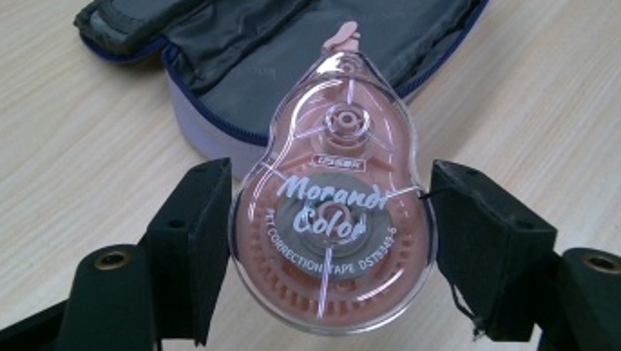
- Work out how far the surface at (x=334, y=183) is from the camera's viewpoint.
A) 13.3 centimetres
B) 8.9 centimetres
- B
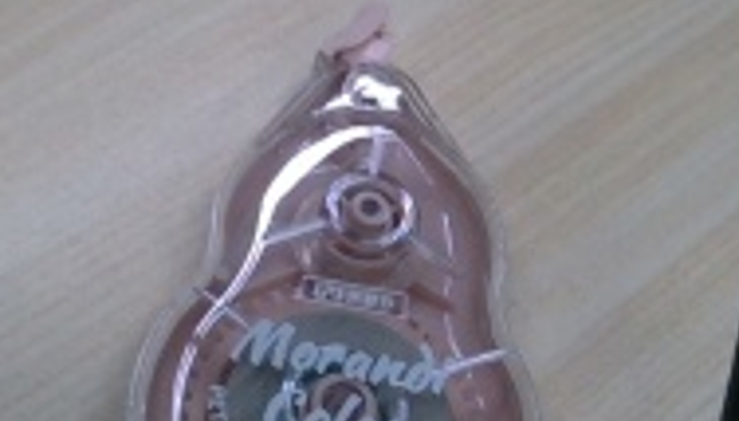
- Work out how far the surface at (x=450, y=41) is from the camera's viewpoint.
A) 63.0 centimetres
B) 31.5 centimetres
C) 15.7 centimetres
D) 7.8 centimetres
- C
